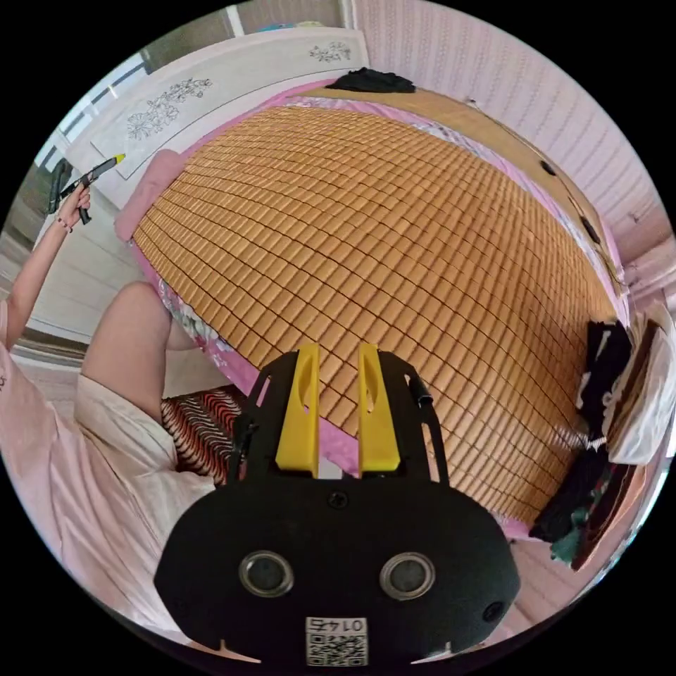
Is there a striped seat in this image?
Yes.
